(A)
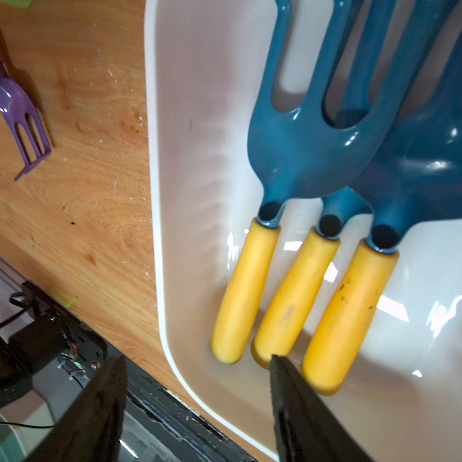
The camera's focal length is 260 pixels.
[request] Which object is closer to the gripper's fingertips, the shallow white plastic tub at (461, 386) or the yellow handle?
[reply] the yellow handle
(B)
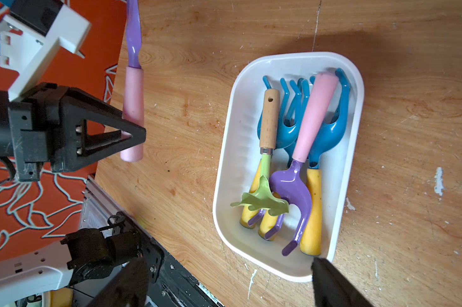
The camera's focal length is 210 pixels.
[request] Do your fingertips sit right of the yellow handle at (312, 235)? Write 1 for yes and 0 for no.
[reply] 0
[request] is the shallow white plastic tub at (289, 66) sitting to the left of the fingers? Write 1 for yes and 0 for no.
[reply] 0
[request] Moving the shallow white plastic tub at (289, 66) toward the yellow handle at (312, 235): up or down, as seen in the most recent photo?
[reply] down
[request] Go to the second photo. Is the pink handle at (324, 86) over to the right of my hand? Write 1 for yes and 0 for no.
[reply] 1
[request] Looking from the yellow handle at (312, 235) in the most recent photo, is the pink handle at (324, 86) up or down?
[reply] up
